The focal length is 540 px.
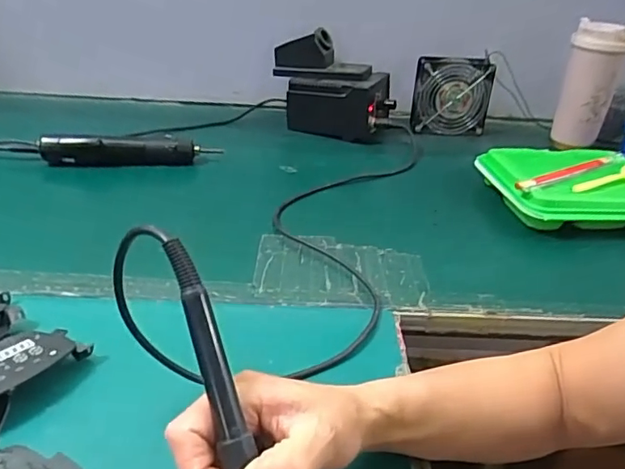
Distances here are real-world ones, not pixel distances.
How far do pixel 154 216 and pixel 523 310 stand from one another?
458mm

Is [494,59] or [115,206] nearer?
[115,206]

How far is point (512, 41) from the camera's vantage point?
1370 mm

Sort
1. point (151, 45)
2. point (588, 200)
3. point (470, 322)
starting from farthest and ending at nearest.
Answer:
point (151, 45) → point (588, 200) → point (470, 322)

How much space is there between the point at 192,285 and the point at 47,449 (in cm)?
17.9

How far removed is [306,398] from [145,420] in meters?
0.15

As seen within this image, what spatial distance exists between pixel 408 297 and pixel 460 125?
484mm

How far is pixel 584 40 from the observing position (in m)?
0.77

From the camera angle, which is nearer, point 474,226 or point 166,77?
point 474,226

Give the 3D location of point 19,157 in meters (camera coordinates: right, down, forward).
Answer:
(-0.399, -0.105, 0.736)

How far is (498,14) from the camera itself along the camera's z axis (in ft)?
4.46

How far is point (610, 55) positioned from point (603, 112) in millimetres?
89

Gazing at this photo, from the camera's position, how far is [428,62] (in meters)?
0.85

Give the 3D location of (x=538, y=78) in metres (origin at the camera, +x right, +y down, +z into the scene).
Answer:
(0.620, -0.427, 1.482)

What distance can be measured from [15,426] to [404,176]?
0.56 meters

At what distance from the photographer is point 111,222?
695 millimetres

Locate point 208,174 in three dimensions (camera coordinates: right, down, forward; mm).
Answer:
(-145, -84, 749)

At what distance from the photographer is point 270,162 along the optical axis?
0.78m

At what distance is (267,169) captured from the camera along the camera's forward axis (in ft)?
2.49

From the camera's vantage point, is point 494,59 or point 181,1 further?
point 181,1

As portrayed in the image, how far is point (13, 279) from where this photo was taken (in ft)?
1.65

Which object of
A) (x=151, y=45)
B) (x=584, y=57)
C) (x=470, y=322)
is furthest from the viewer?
(x=151, y=45)

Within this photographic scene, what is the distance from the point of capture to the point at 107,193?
71.7 cm
